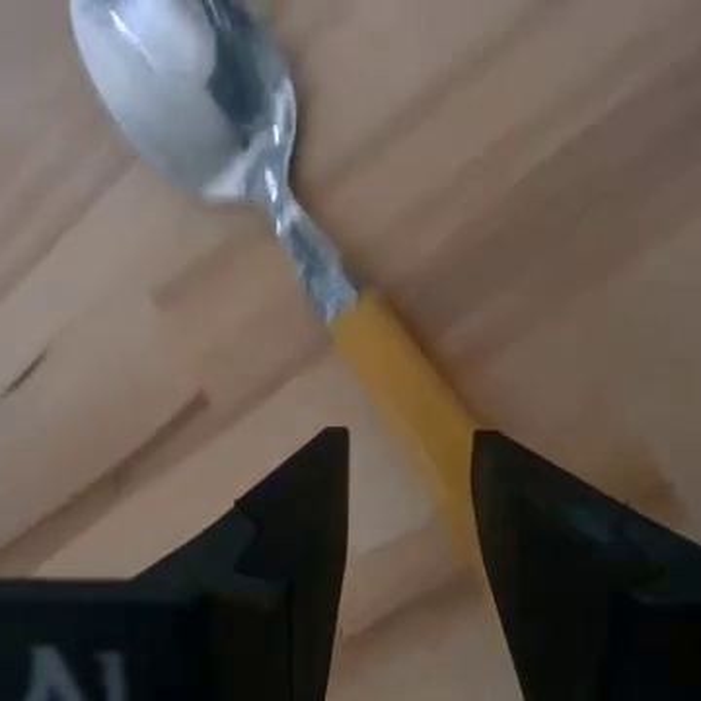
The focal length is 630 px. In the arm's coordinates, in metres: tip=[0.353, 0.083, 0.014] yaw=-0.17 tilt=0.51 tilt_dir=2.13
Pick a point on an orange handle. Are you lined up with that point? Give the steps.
Orange handle: pixel (398, 380)
Going straight down, the gripper lands at: (437, 457)
Gap right in the picture ≈ -0.007 m
Gap up in the picture ≈ 0.015 m
Picture right, in the arm's axes = (cos(yaw), sin(yaw)) = (cos(-0.17), sin(-0.17)) = (0.986, -0.169)
Picture up, in the arm's axes = (-sin(yaw), cos(yaw)) = (0.169, 0.986)
Move = gap right · picture right + gap up · picture up = -0.007 · (0.986, -0.169) + 0.015 · (0.169, 0.986) = (-0.004, 0.016) m
Target = tip + move = (0.353, 0.083) + (-0.004, 0.016) = (0.349, 0.099) m
Distance to move = √((-0.004)² + 0.016²) = 0.016 m
Lined up (within 0.02 m)? 0.016 < 0.02, so yes
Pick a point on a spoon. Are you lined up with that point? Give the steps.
Spoon: pixel (193, 88)
Going straight down, the gripper lands at: (437, 457)
Gap right in the picture ≈ -0.051 m
Gap up in the picture ≈ 0.077 m
Picture right, in the arm's axes = (cos(yaw), sin(yaw)) = (cos(-0.17), sin(-0.17)) = (0.986, -0.169)
Picture up, in the arm's axes = (-sin(yaw), cos(yaw)) = (0.169, 0.986)
Move = gap right · picture right + gap up · picture up = -0.051 · (0.986, -0.169) + 0.077 · (0.169, 0.986) = (-0.037, 0.085) m
Target = tip + move = (0.353, 0.083) + (-0.037, 0.085) = (0.316, 0.168) m
Distance to move = √((-0.037)² + 0.085²) = 0.093 m
Lined up (within 0.02 m)? 0.093 ≥ 0.02, so no
